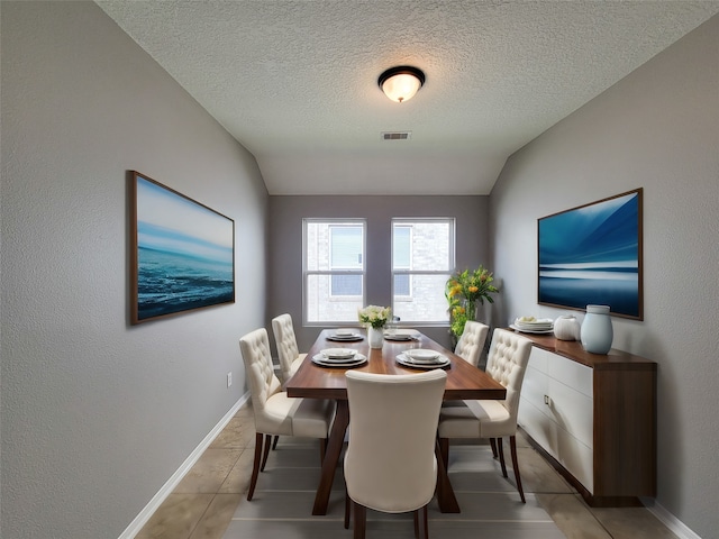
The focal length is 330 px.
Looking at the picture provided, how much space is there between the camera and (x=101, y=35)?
4.95 feet

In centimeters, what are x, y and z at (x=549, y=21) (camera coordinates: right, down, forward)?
(96, -124, 163)

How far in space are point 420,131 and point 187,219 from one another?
215 cm

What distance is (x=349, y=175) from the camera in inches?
159

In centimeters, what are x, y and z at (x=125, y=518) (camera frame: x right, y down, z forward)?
(-116, 123, 160)

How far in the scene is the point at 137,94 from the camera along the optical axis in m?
1.75

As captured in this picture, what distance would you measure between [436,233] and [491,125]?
1.78 metres

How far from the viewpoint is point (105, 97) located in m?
1.51

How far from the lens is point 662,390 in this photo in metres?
1.80

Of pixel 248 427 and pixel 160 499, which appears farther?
pixel 248 427

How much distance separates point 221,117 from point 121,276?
169 centimetres

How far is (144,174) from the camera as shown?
5.90 feet

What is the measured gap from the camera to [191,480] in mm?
2080

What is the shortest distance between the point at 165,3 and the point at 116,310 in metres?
1.47

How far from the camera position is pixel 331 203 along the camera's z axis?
4.34 meters

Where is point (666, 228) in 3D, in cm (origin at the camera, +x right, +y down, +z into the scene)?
(171, -23, 180)

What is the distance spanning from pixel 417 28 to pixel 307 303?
11.1ft

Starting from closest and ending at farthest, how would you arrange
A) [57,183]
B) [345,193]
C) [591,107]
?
[57,183] → [591,107] → [345,193]

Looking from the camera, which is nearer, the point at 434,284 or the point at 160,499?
the point at 160,499

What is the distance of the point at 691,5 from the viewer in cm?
150

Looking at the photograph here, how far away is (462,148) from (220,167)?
8.01 ft

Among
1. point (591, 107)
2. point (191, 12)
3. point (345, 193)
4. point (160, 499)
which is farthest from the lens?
point (345, 193)

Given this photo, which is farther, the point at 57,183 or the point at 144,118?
the point at 144,118
